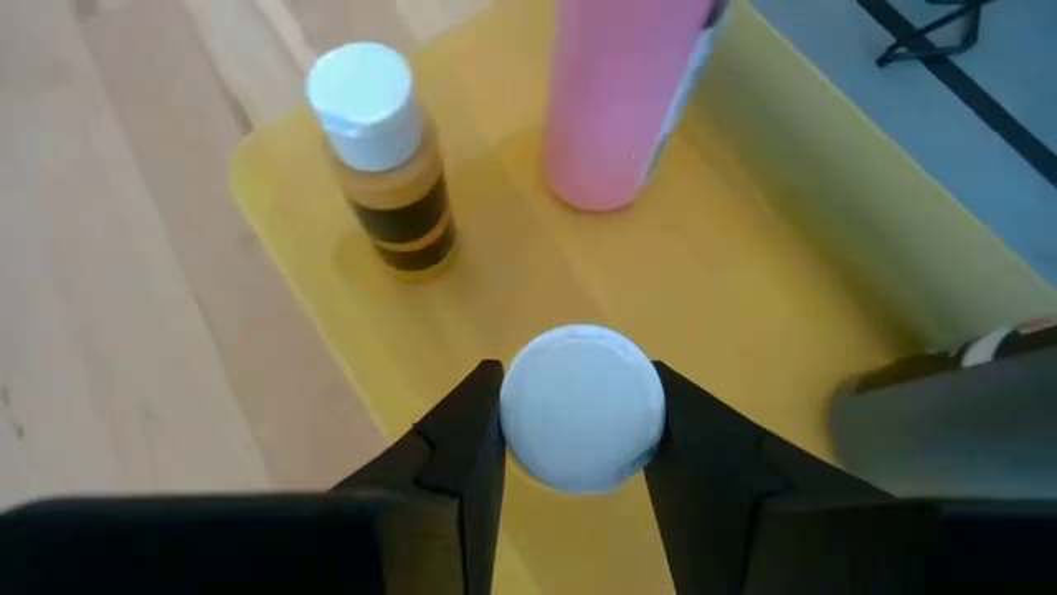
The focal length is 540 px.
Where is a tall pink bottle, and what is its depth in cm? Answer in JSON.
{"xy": [633, 47], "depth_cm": 14.7}
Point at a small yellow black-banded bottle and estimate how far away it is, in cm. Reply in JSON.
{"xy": [380, 131], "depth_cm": 13.6}
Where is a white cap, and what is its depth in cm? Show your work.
Location: (357, 88)
Edges: (349, 45), (380, 170)
Apparent size = sqrt((380 - 349)^2 + (170 - 45)^2) = 129 px
Real size: about 3.2 cm
Depth = focal length * real size / apparent size = 540 * 3.2 / 129 = 13.4 cm
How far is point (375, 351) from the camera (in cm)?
21.5
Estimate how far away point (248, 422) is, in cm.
20.5
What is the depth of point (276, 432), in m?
0.204
